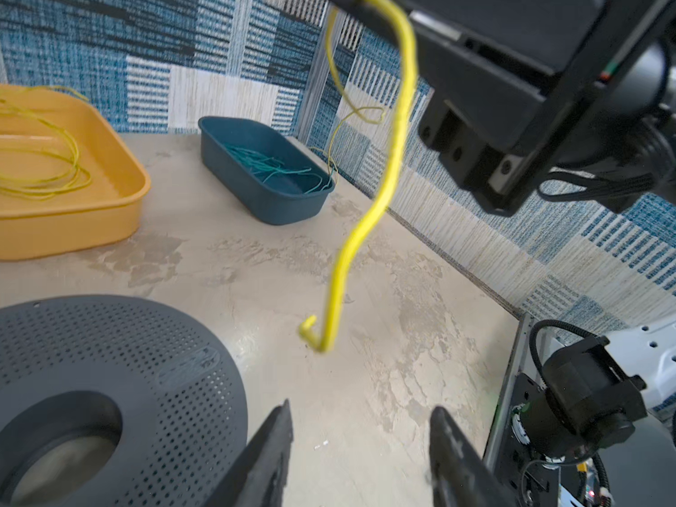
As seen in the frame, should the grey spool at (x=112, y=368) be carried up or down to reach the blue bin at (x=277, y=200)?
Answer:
up
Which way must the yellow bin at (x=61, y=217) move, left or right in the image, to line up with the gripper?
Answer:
right
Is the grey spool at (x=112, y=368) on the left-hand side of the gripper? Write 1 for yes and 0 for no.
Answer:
1
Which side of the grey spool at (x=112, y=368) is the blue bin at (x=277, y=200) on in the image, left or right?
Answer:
right
